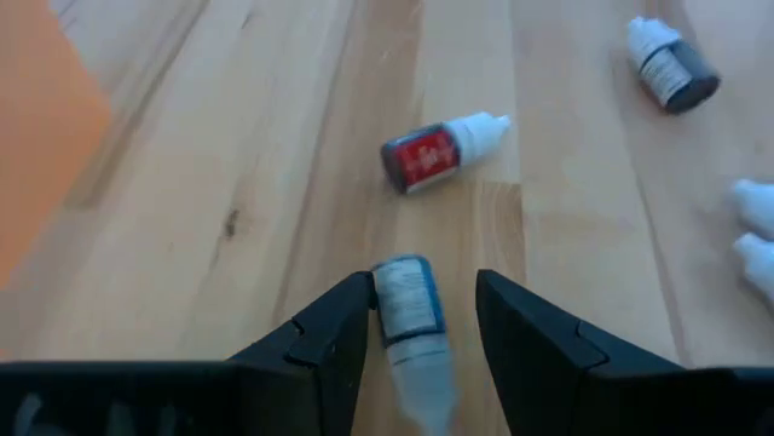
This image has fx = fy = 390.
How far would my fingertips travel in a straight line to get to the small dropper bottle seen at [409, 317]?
Approx. 1.0 cm
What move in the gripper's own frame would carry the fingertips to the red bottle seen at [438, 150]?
Right 0.6 cm, up 3.2 cm and forward 3.7 cm
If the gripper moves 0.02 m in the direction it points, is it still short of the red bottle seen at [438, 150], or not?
Yes
